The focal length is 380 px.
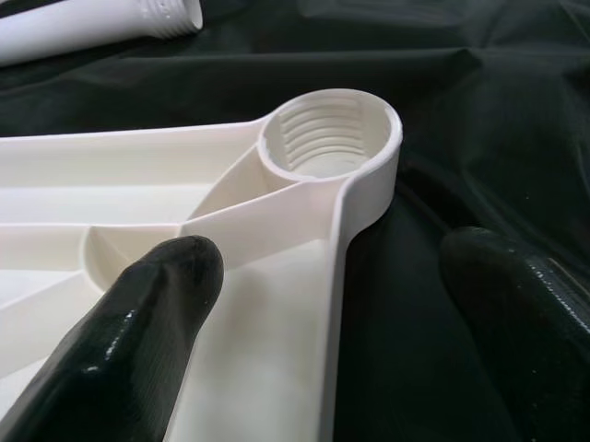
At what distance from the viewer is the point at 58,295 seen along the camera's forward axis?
0.386ft

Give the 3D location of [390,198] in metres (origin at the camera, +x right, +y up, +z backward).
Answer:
(0.034, 0.008, -0.138)

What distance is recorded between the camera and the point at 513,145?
13.8 centimetres

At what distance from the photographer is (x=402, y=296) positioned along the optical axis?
11.8 centimetres

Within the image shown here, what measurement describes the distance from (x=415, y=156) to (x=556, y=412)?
105 mm

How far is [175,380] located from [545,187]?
13.2 cm

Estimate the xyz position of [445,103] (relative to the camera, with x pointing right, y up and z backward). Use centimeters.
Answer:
(6.2, 5.0, -15.8)

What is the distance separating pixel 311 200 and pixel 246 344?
0.158 feet

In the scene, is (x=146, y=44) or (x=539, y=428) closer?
(x=539, y=428)

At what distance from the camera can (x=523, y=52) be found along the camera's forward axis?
16.5 centimetres

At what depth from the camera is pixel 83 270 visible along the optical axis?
115 millimetres

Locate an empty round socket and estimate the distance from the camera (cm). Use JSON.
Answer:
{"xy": [330, 137], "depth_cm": 15.3}

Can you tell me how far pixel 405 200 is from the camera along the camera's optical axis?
0.472 feet

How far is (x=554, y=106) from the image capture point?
5.68 inches

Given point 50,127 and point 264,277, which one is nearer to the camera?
point 264,277

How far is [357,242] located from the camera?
139 mm

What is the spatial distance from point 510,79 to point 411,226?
79mm

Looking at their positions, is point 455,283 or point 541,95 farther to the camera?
point 541,95
